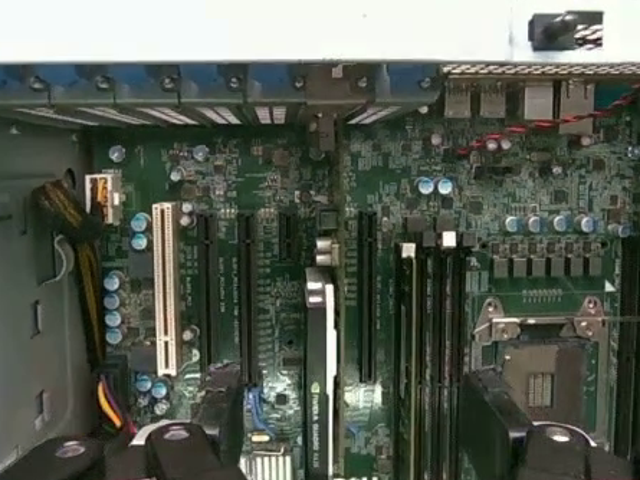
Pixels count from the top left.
between the seated gpu at (321,382) and the point at (397,430) which is further from camera
(1) the seated gpu at (321,382)
(2) the point at (397,430)

(2)

Is it the point at (489,416) or the point at (469,184) that's farther from the camera?
(1) the point at (489,416)
(2) the point at (469,184)

(2)

What's the distance to the point at (492,266) from the camera position?
(1) 171mm
(2) 297mm

(2)

